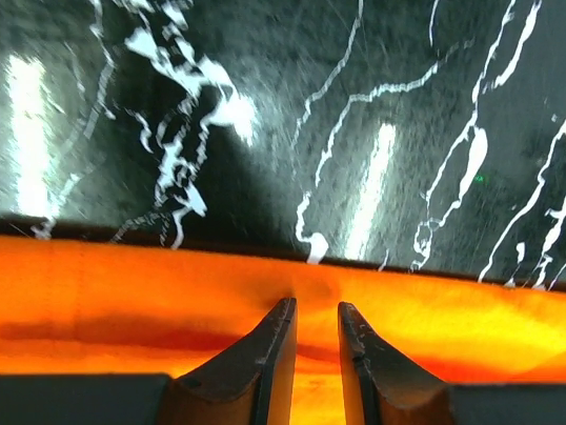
Horizontally speaking, is the orange cloth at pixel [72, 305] right of the tool tip?
Answer: Nope
